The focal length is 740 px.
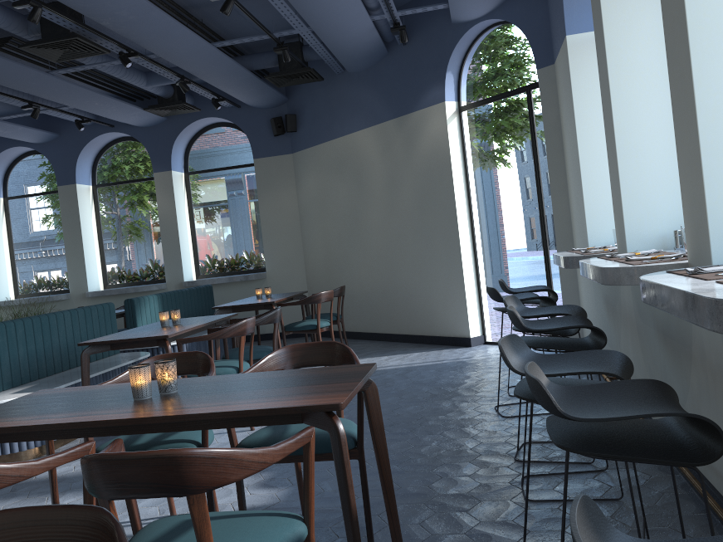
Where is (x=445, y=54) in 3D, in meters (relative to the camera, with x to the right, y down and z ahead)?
(0.90, -2.32, 7.88)

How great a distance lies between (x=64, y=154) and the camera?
11273 mm

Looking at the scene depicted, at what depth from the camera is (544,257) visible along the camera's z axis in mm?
7346

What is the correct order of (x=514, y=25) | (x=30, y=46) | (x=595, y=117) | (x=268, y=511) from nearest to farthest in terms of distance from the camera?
(x=268, y=511) → (x=595, y=117) → (x=30, y=46) → (x=514, y=25)

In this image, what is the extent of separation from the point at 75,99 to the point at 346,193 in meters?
3.54

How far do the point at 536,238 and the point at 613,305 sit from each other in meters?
2.54

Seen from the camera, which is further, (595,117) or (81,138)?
(81,138)

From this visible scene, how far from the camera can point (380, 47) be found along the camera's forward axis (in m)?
8.30

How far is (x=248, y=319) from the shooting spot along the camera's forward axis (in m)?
5.23

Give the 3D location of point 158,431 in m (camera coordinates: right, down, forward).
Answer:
(-0.67, 0.53, 2.43)

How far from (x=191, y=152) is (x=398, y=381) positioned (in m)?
6.45

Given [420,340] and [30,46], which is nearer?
[30,46]

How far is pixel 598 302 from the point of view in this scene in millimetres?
5618

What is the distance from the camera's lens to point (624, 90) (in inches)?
166

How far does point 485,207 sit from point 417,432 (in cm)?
382

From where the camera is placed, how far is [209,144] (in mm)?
11394

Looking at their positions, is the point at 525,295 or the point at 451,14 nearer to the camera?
the point at 525,295

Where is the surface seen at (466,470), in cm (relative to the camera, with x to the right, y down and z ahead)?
(54, 103, 384)

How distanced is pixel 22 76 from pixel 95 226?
14.1 feet

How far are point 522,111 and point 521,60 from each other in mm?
504

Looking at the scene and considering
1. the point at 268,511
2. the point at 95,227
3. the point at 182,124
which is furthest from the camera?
the point at 95,227

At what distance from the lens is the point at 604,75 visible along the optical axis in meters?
4.35

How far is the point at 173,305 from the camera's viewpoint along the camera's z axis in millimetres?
8354
